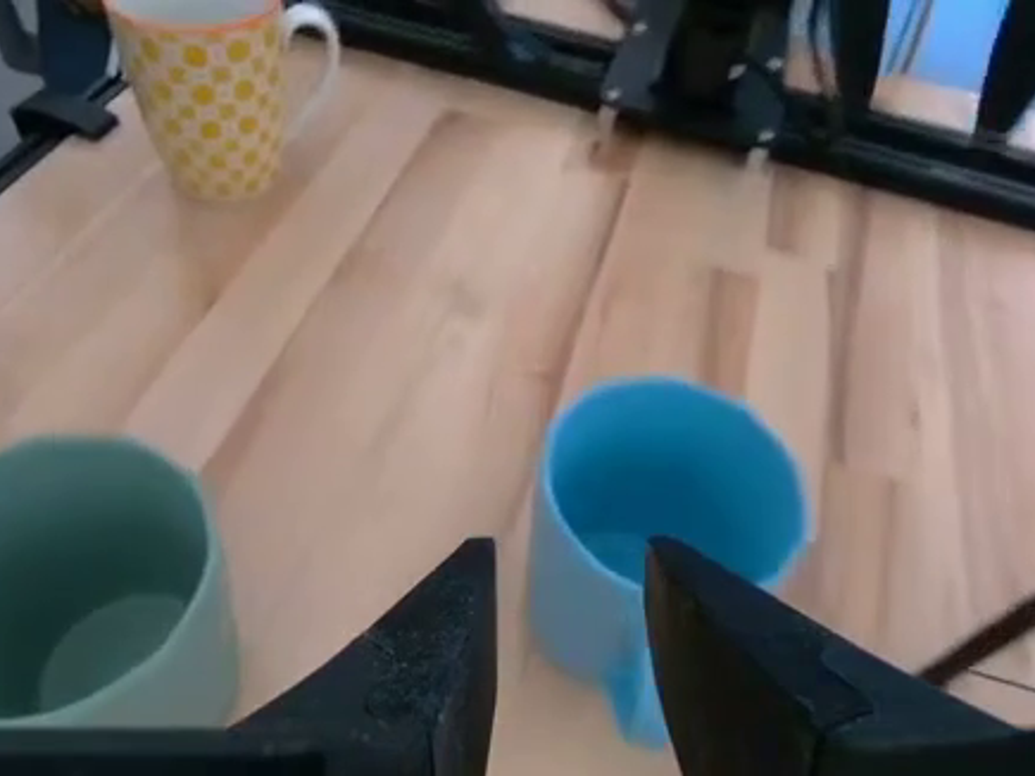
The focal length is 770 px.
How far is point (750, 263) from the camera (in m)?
0.470
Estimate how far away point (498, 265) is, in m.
0.441
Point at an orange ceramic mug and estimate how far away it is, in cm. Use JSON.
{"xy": [203, 46], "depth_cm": 36.5}
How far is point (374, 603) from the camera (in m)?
0.310
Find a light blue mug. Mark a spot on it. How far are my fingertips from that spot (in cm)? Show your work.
Where the fingertips would meet: pixel (583, 564), depth ≈ 10.9 cm
Light blue mug: pixel (667, 465), depth ≈ 30.1 cm
Forward = object depth - fingertip depth = 30.1 - 10.9 = 19.2 cm
Right of the fingertips ≈ 5.1 cm
Down from the fingertips ≈ -0.6 cm
Total distance = sqrt(forward^2 + right^2 + down^2) = sqrt(19.2^2 + 5.1^2 + (-0.6)^2) = 19.9 cm
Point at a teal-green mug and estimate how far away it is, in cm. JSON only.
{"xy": [44, 605], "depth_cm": 26.6}
